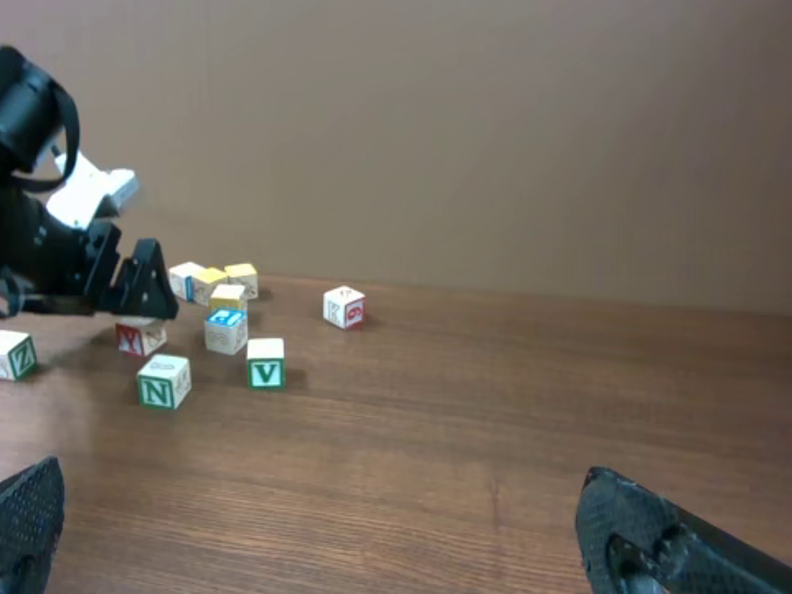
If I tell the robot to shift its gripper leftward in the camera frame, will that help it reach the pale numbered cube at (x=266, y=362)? yes
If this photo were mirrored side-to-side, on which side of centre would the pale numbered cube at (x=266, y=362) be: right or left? right
